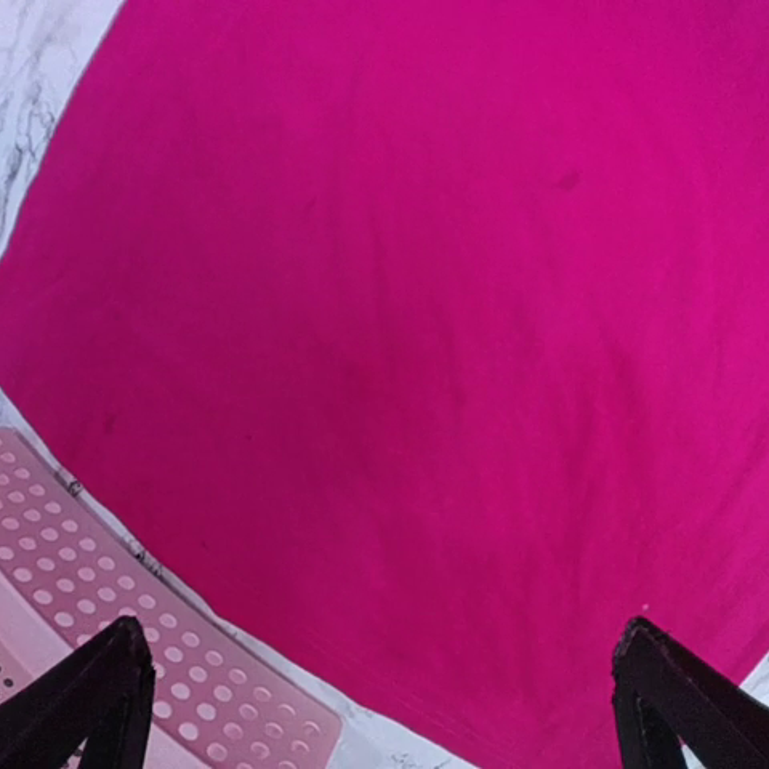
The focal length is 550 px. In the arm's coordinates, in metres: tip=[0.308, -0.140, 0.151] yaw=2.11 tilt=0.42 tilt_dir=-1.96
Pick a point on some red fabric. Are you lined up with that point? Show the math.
Red fabric: pixel (460, 327)
Going straight down, the gripper lands at: (465, 475)
Gap right in the picture ≈ -0.003 m
Gap up in the picture ≈ 0.060 m
Picture right, in the arm's axes = (cos(yaw), sin(yaw)) = (cos(2.11), sin(2.11)) = (-0.513, 0.858)
Picture up, in the arm's axes = (-sin(yaw), cos(yaw)) = (-0.858, -0.513)
Move = gap right · picture right + gap up · picture up = -0.003 · (-0.513, 0.858) + 0.060 · (-0.858, -0.513) = (-0.050, -0.033) m
New position = tip + move = (0.308, -0.140) + (-0.050, -0.033) = (0.258, -0.173) m
Length of the move = √((-0.050)² + (-0.033)²) = 0.060 m
Lined up (within 0.02 m)? 0.060 ≥ 0.02, so no
